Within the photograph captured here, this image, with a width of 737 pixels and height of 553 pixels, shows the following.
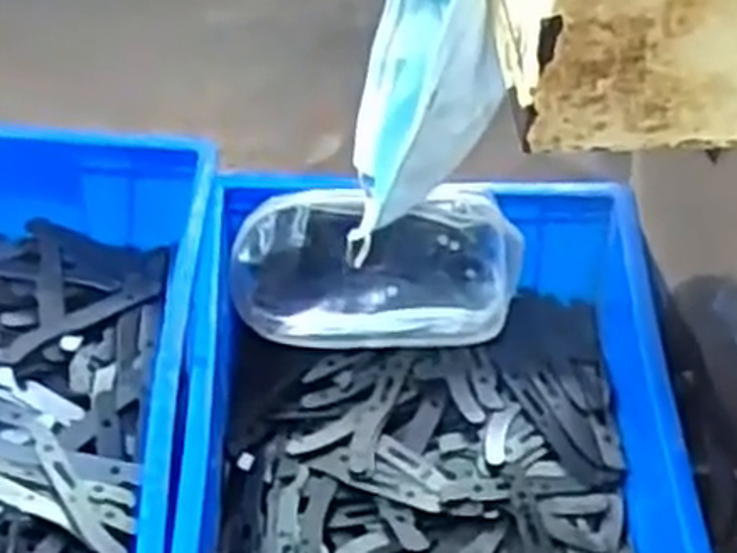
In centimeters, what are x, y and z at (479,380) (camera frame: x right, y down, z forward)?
(7.8, 7.2, 81.7)

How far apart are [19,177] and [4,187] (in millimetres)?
16

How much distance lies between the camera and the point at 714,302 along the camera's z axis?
68.4cm

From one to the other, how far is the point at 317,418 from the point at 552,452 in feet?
0.524

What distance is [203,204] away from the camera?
82.0cm

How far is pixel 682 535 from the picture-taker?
2.154ft

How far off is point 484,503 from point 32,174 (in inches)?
15.87

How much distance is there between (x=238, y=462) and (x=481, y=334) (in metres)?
0.197

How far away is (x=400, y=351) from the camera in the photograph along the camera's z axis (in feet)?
2.717

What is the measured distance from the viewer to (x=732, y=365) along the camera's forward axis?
705 mm

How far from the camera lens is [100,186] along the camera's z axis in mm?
862

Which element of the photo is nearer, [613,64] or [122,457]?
[613,64]

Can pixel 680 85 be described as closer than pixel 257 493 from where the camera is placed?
Yes

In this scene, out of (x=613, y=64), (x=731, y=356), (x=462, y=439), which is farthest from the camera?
(x=462, y=439)

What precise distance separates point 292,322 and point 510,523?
21.1 cm

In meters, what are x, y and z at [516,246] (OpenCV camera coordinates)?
(0.103, -0.020, 0.814)

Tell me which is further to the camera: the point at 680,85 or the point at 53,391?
the point at 53,391

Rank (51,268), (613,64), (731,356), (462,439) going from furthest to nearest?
1. (51,268)
2. (462,439)
3. (731,356)
4. (613,64)

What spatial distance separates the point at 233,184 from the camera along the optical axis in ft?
2.742

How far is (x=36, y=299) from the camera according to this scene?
851 millimetres

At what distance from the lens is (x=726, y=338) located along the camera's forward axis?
0.691m

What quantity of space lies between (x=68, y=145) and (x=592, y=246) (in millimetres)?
387

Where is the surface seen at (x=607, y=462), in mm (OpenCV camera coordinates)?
(159, 124, 776)
